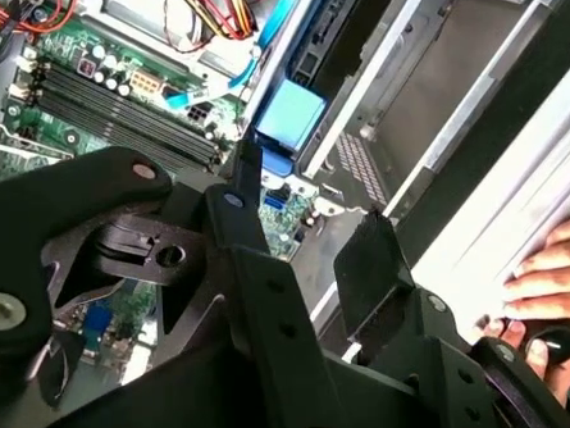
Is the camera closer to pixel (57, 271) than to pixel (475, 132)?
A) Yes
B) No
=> A
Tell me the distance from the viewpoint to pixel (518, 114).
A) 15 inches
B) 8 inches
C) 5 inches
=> B
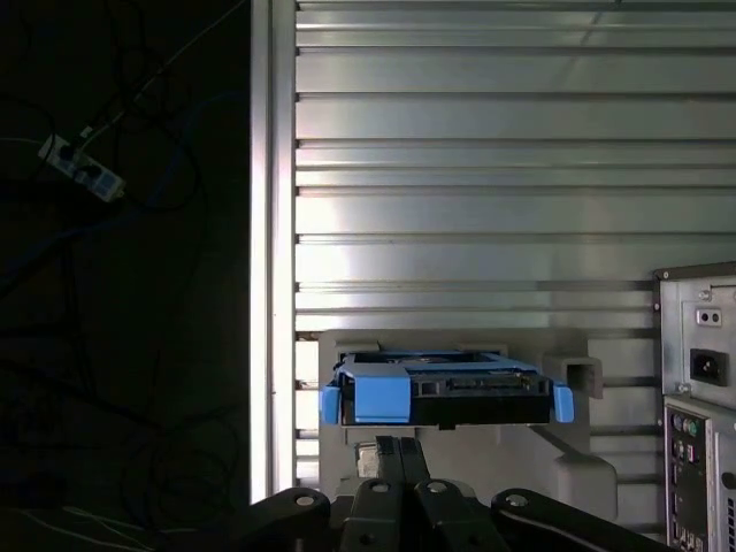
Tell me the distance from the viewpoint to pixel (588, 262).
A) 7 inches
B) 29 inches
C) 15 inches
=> C
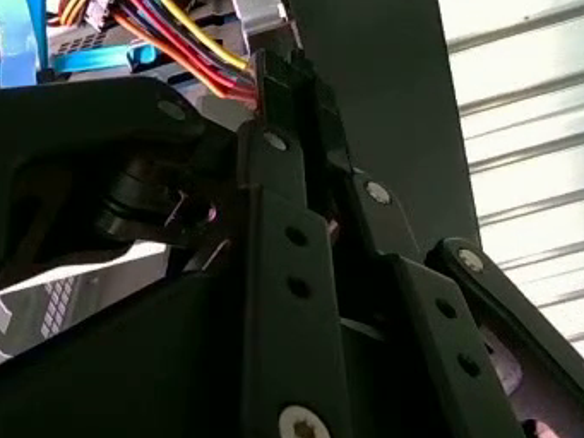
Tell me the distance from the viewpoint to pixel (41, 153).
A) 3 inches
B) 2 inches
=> A
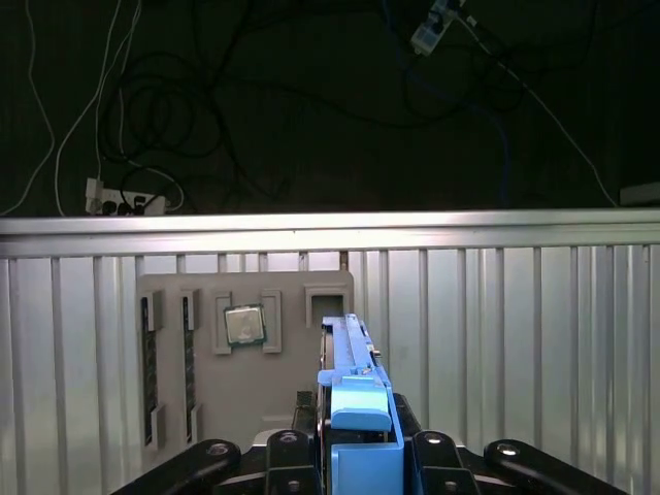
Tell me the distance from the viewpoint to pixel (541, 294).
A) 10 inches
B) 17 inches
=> B
